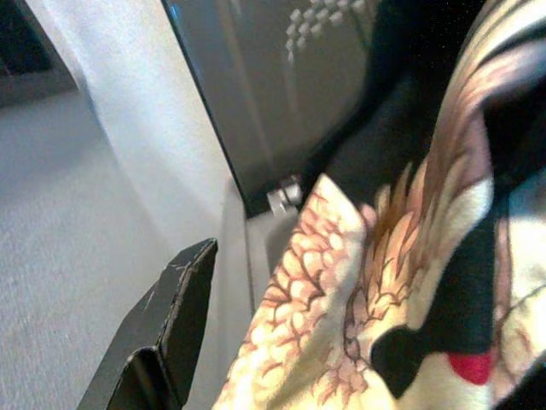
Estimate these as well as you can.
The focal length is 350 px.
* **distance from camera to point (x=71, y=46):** 42.7 cm
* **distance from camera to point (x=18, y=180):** 31.3 cm
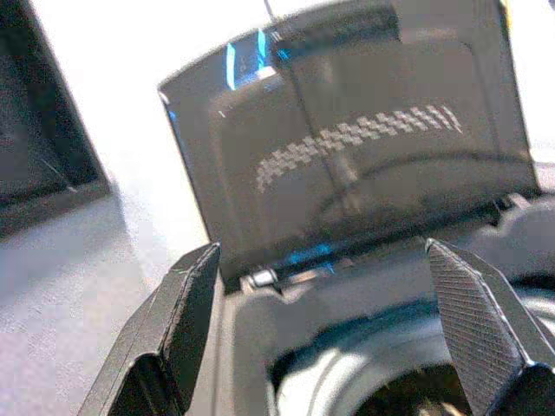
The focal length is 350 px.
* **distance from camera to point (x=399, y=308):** 48.7 cm
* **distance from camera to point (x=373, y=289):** 46.8 cm
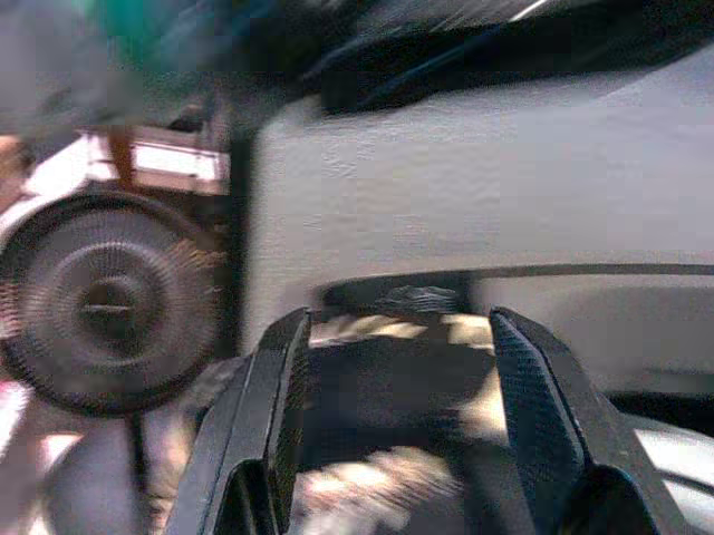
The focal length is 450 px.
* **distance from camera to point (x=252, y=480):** 6.9 cm
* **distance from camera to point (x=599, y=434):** 7.1 cm
